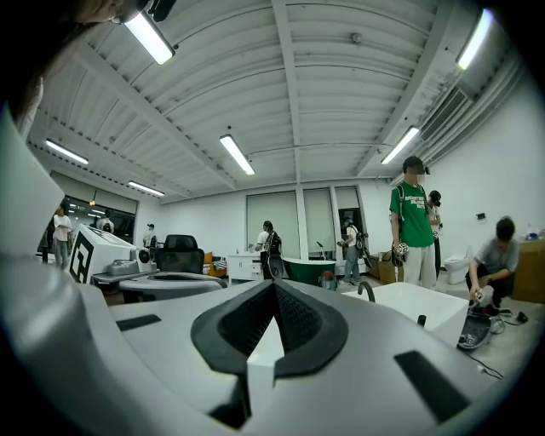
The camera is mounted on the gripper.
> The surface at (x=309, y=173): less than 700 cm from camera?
Yes.
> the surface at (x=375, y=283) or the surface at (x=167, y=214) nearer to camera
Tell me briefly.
Pretty sure it's the surface at (x=375, y=283).
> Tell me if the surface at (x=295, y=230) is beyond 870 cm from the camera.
No.
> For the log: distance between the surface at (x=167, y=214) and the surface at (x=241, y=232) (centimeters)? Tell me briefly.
360 cm
